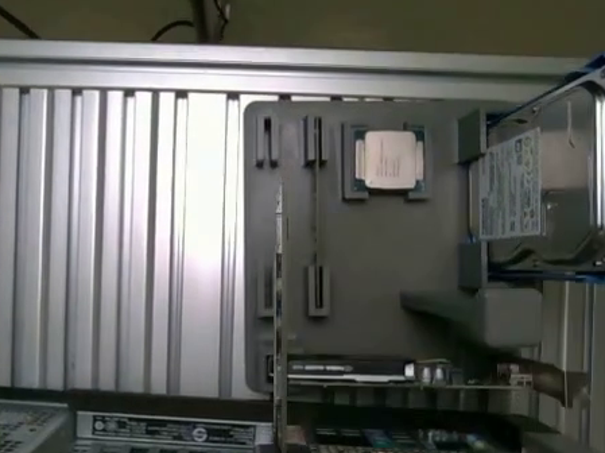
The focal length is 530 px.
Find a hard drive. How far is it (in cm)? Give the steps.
Pixel: (559, 178)
Endpoints: (560, 88), (560, 274)
Span in the image = 274 - 88 = 186 px
Physical span ≈ 10.0 cm
Distance from the camera = focal length · physical span / span in the image = 530 · 10.0 / 186 = 28.5 cm
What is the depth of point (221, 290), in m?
0.406
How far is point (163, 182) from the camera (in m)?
0.407
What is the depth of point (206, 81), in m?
0.407
